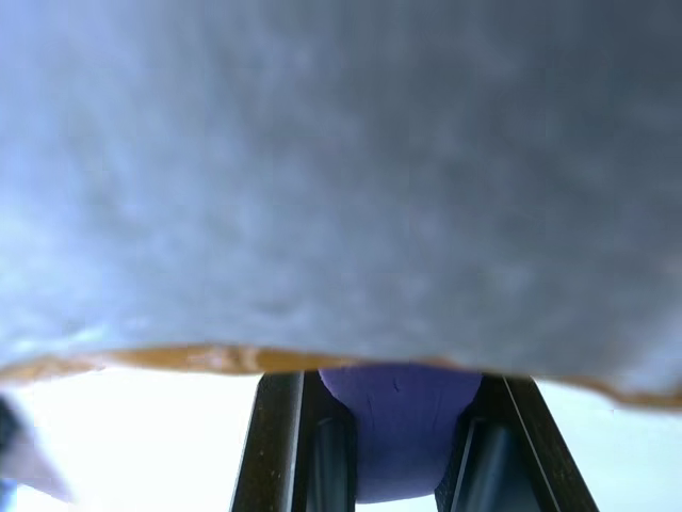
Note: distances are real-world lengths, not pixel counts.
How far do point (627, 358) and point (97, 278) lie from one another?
77 mm

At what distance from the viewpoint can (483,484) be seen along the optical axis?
6.7 centimetres

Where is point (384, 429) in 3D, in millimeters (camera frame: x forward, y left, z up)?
(68, -7, -28)

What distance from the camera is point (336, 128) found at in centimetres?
4.9

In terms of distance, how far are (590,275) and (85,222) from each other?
0.216 feet

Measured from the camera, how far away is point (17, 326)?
61 millimetres

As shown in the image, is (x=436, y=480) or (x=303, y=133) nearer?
(x=303, y=133)

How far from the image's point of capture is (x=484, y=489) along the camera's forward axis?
0.221 feet

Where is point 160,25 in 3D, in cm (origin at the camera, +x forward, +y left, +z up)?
(4.4, 1.9, 2.4)

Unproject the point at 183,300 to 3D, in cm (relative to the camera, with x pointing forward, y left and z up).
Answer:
(6.1, 2.3, -0.6)

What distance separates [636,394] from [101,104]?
0.09 m

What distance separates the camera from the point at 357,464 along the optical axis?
0.07 metres

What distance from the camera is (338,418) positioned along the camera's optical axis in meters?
0.07

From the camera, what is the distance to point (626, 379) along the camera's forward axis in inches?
2.51

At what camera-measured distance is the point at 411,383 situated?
6.5 centimetres

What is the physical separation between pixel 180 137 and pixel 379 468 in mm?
59

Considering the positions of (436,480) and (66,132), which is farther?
(436,480)

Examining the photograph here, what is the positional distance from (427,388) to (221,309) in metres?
0.03

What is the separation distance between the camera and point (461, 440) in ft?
0.22
